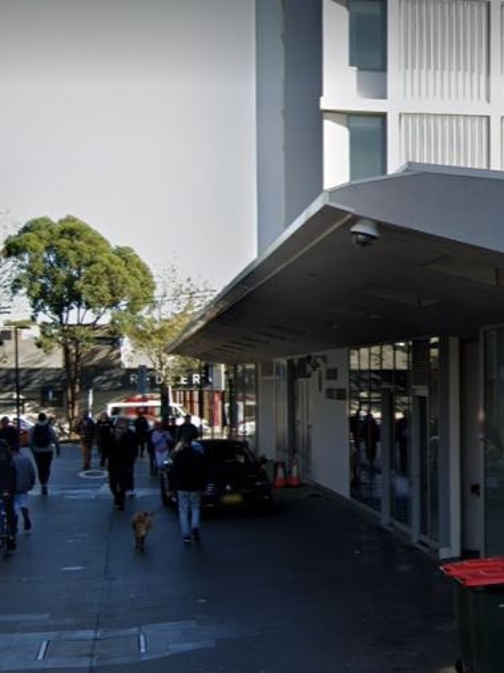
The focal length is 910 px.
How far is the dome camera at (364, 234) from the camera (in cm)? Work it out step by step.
Endpoints: (349, 232), (379, 232)
True size ≈ 20.9 cm
Apparent size = 379 - 349 = 30 px
Depth = focal length · true size / apparent size = 910 · 20.9 / 30 = 634.0 cm
